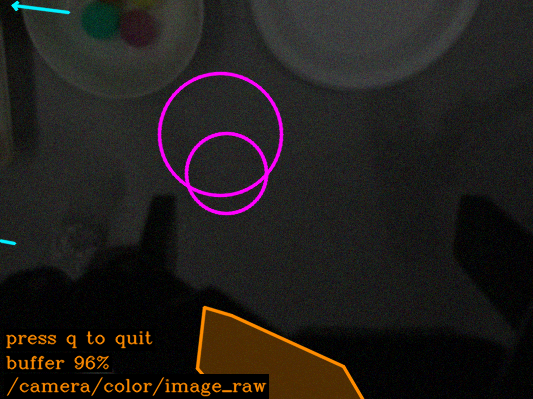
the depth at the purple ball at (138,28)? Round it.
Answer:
53 cm.
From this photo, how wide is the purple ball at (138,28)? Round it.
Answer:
4 cm.
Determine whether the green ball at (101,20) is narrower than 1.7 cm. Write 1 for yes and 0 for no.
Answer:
0
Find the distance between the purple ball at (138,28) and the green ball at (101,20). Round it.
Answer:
4 cm.
